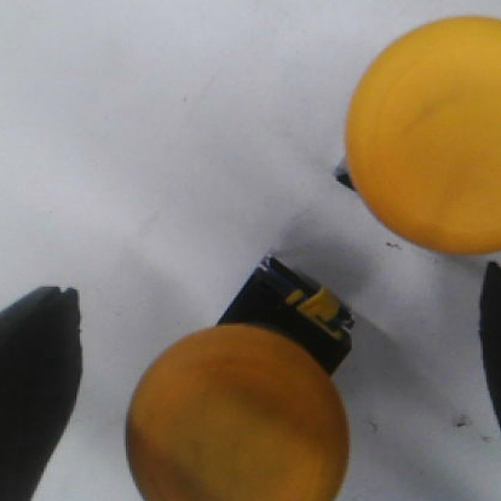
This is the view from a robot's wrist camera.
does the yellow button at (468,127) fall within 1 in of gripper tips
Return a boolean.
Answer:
false
